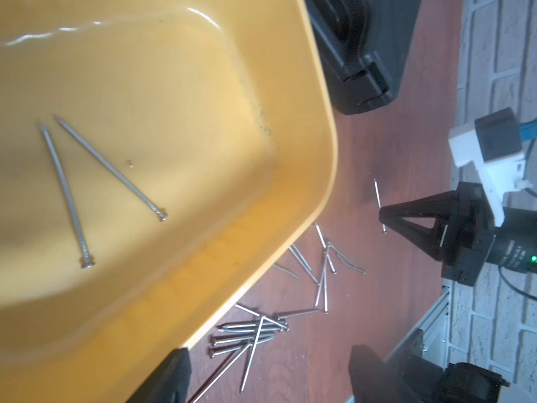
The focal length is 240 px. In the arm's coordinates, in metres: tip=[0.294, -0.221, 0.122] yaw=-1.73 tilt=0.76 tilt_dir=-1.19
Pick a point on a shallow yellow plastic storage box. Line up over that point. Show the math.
Shallow yellow plastic storage box: pixel (320, 154)
Going straight down, the gripper lands at: (222, 314)
Error right in the image ≈ 0.089 m
Error up in the image ≈ 0.087 m
Image right, in the arm's axes = (cos(yaw), sin(yaw)) = (cos(-1.73), sin(-1.73)) = (-0.159, -0.987)
Image up, in the arm's axes = (-sin(yaw), cos(yaw)) = (0.987, -0.159)
Move = error right * image right + error up * image up = 0.089 * (-0.159, -0.987) + 0.087 * (0.987, -0.159) = (0.072, -0.102) m
Goal = tip + move = (0.294, -0.221) + (0.072, -0.102) = (0.366, -0.323) m
Length of the move = sqrt(0.072^2 + (-0.102)^2) = 0.125 m
Already lined up (within 0.02 m)? 0.125 >= 0.02, so no
